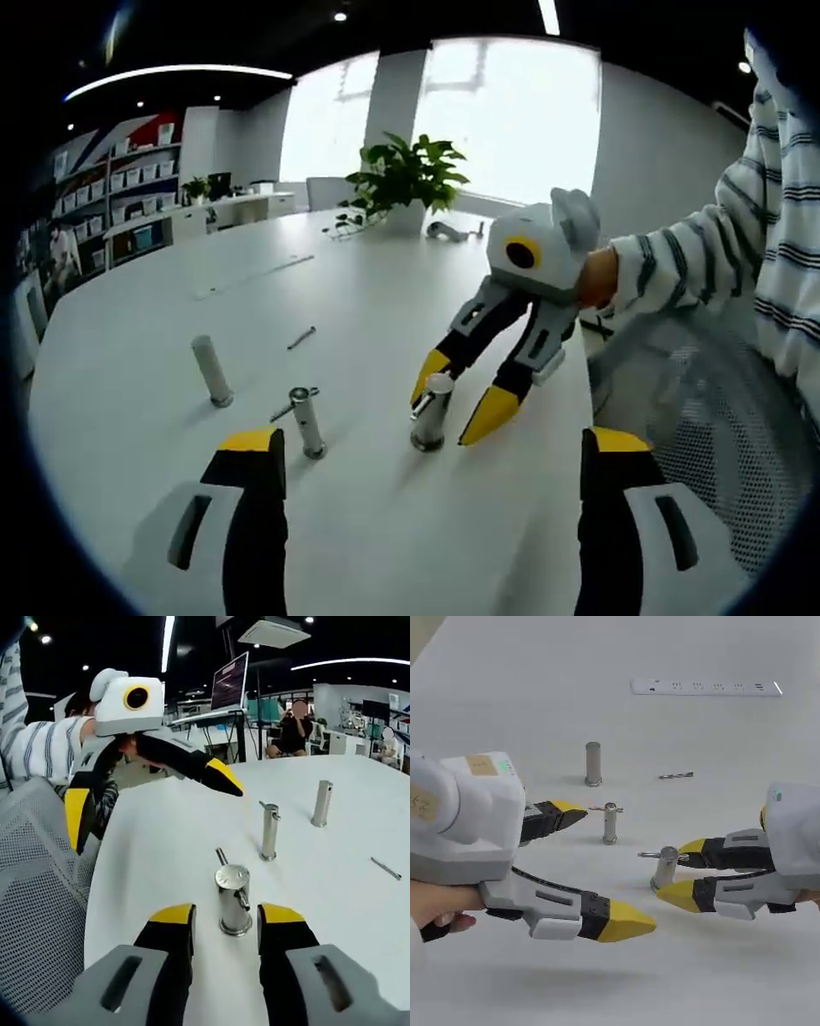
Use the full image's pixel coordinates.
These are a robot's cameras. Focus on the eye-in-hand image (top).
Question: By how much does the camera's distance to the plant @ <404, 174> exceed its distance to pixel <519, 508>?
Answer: Roughly 66.0 cm.

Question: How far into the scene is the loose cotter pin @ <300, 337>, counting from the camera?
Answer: Roughly 29.3 cm.

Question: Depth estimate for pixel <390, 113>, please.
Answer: Roughly 234.7 cm.

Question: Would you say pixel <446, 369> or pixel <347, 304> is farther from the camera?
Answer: Pixel <347, 304>.

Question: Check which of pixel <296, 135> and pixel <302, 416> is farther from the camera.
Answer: Pixel <296, 135>.

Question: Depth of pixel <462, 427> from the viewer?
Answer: Roughly 21.8 cm.

